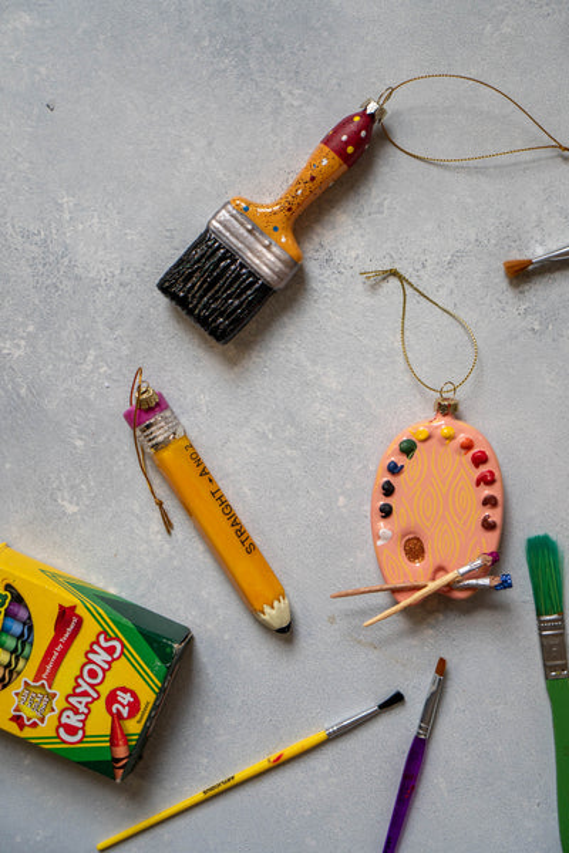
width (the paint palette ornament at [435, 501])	6 cm
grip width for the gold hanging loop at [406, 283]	3 cm
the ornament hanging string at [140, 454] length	7 cm
